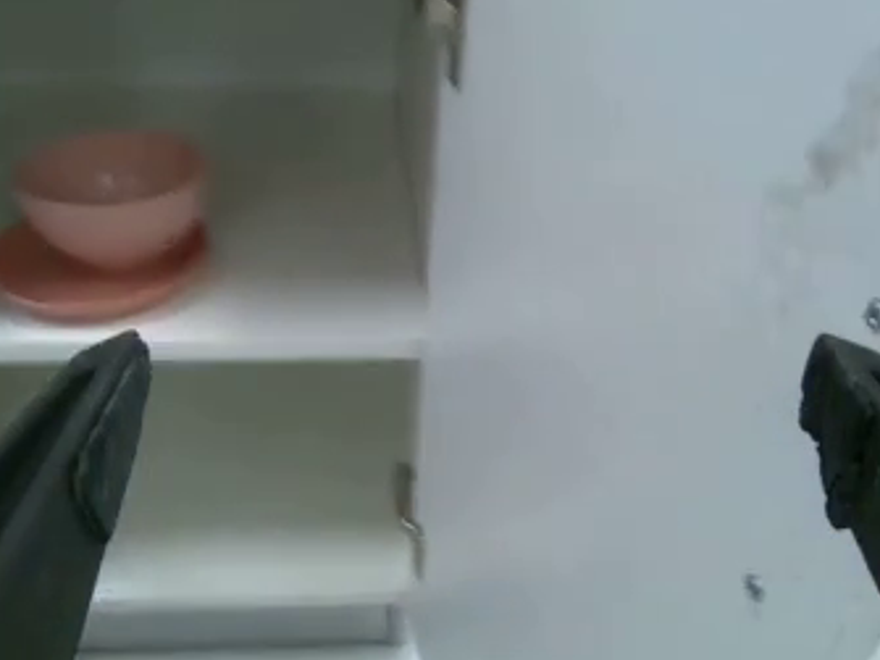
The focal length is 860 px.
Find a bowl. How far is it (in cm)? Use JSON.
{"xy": [90, 172], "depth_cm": 66.0}
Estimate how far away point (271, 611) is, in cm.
83.5
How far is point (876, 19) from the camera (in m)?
0.192
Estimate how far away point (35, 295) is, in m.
0.598
